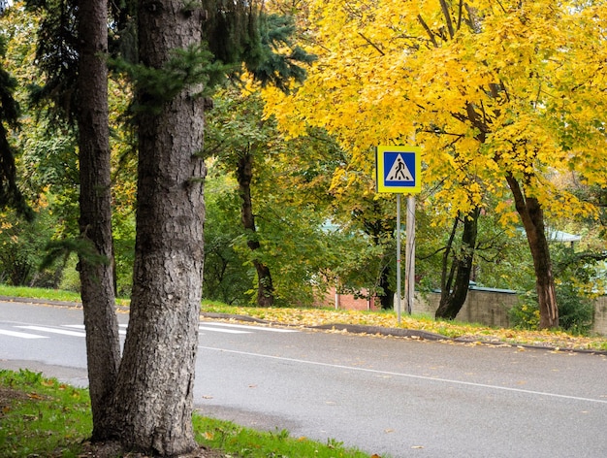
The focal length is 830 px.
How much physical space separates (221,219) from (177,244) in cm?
2938

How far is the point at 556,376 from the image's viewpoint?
10844 millimetres

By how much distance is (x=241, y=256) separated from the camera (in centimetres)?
3008

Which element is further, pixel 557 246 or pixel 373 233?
pixel 373 233

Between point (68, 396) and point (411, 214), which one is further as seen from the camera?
point (411, 214)

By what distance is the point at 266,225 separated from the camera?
29.5 m

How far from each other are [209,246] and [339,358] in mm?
24265

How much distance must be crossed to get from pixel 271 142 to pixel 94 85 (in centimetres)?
1821

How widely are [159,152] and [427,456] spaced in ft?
10.9

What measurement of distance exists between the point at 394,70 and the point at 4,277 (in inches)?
1629

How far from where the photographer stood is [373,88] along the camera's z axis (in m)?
14.6

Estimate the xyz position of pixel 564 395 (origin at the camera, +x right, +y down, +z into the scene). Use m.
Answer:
(2.97, 1.89, 9.46)

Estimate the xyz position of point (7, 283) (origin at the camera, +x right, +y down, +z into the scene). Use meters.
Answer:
(-17.16, 3.17, 48.31)

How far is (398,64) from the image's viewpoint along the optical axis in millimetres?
14727

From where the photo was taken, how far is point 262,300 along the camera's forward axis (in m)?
27.6

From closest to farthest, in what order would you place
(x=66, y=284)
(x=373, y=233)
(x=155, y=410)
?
(x=155, y=410) < (x=373, y=233) < (x=66, y=284)

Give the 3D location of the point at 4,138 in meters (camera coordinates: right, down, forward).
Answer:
(-3.42, -1.04, 9.55)

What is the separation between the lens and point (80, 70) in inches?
274

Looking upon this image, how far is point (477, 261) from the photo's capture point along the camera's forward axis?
3222 cm

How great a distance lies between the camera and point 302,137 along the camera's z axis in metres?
26.4

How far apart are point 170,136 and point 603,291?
21425mm

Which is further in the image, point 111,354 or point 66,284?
point 66,284

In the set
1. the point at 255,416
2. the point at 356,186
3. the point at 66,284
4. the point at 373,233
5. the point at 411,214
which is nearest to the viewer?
the point at 255,416
